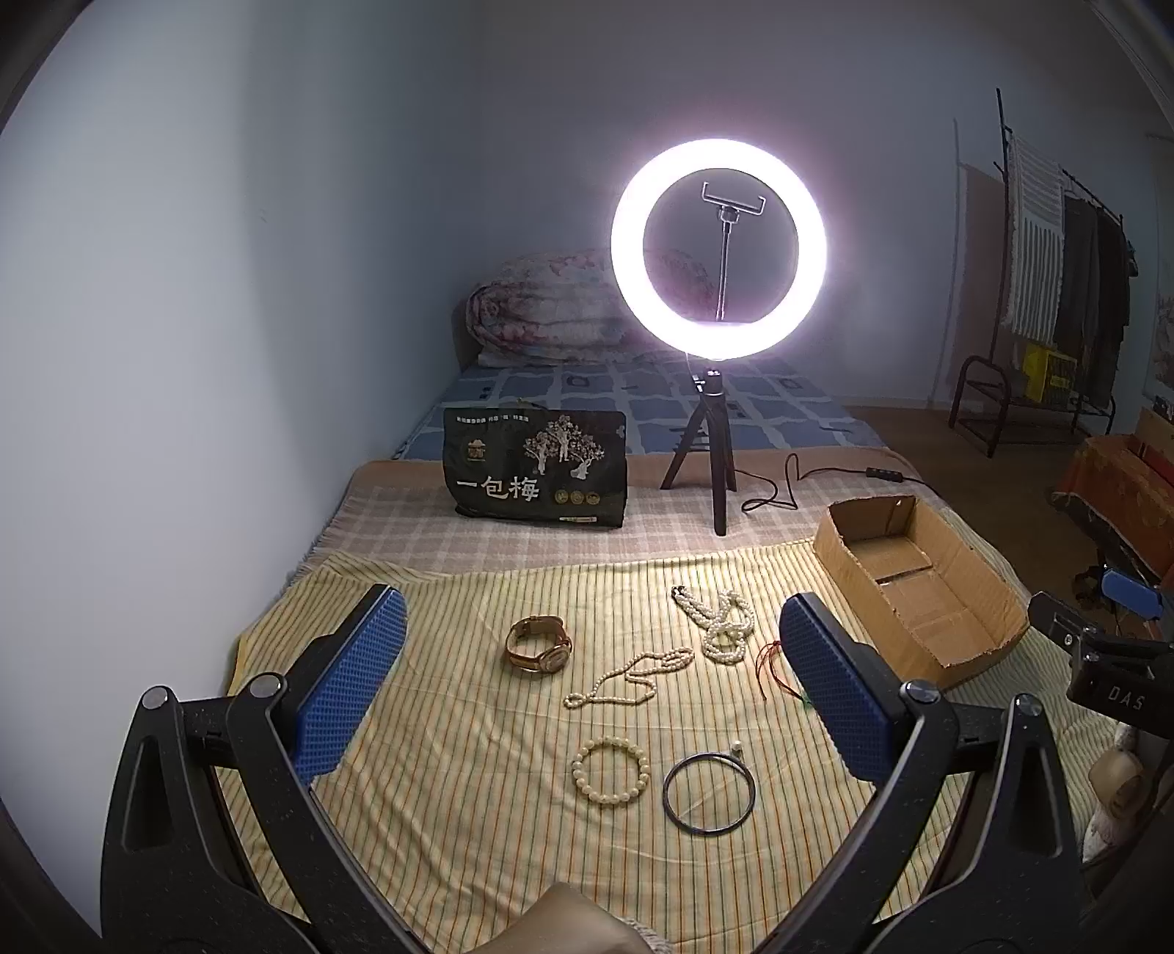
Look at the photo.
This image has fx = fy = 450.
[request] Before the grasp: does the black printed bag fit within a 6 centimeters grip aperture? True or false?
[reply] False.
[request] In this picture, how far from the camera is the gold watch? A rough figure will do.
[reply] About 41 centimeters.
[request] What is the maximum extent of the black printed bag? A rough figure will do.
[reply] About 24 centimeters.
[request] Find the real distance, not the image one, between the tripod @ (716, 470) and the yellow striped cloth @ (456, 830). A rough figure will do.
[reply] About 49 centimeters.
